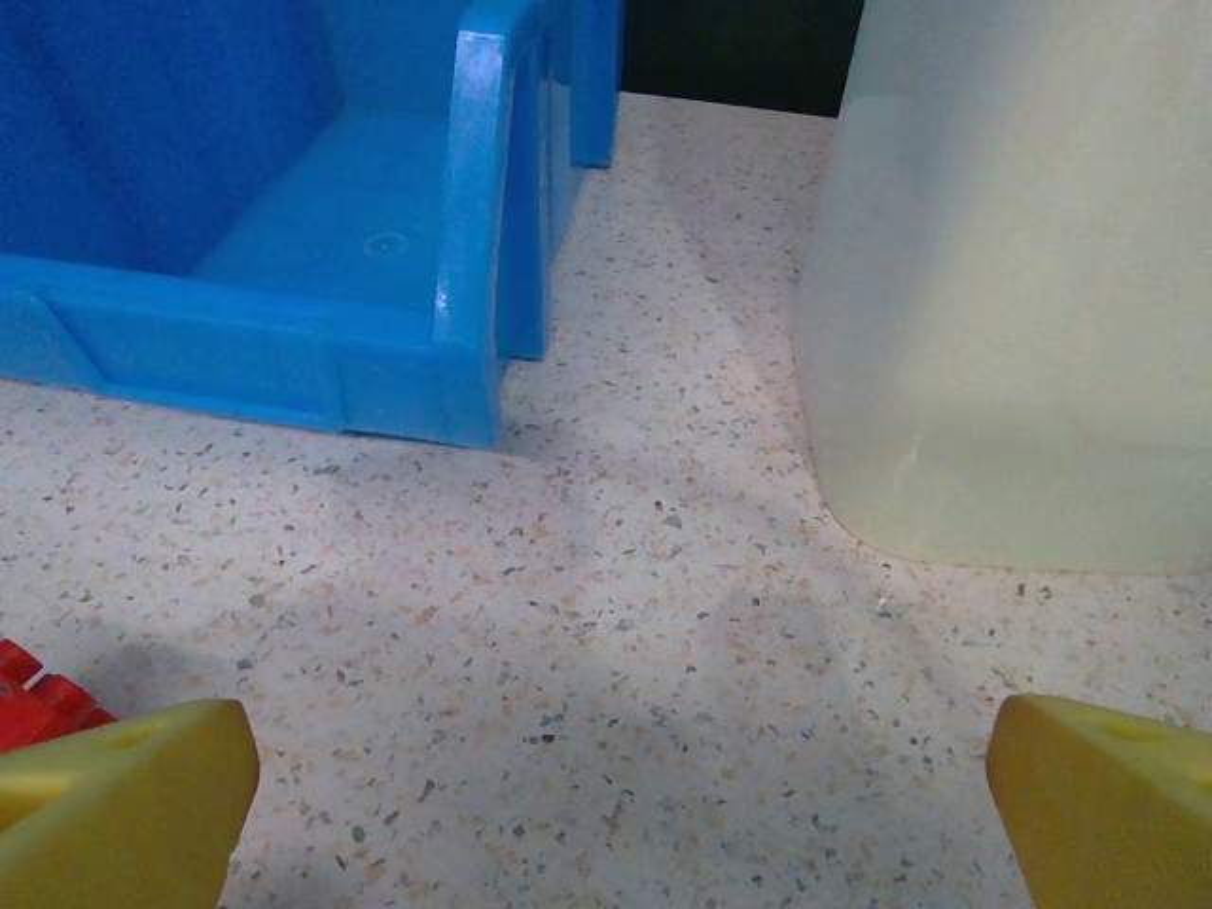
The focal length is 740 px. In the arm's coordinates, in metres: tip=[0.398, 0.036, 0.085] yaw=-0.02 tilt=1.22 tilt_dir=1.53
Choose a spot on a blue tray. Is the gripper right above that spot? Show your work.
Blue tray: pixel (285, 209)
Spot straight below the gripper: (599, 890)
Offset right in the picture: about -0.132 m
Offset up in the picture: about 0.243 m
Picture right, in the arm's axes = (cos(yaw), sin(yaw)) = (cos(-0.02), sin(-0.02)) = (1.000, -0.020)
Picture up, in the arm's axes = (-sin(yaw), cos(yaw)) = (0.020, 1.000)
Move = offset right * picture right + offset up * picture up = -0.132 * (1.000, -0.020) + 0.243 * (0.020, 1.000) = (-0.127, 0.246) m
Target = tip + move = (0.398, 0.036) + (-0.127, 0.246) = (0.271, 0.282) m
Distance to move = sqrt((-0.127)^2 + 0.246^2) = 0.277 m
Lined up (within 0.02 m)? 0.277 >= 0.02, so no
